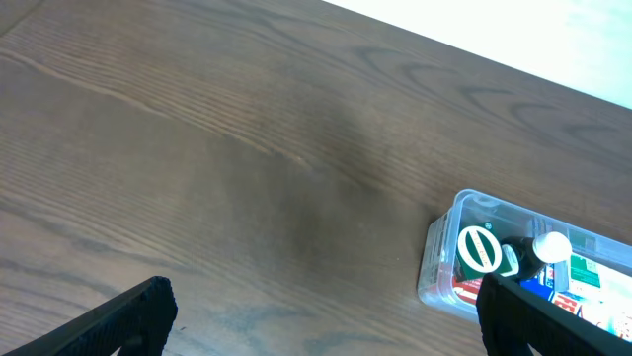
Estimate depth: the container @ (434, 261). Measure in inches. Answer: 14.7 inches
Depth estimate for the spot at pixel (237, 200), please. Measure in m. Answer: 0.425 meters
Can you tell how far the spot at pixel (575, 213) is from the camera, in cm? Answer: 48.6 centimeters
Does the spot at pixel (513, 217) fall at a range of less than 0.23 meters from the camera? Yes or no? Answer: No
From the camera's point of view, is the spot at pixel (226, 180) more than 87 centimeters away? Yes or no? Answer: No
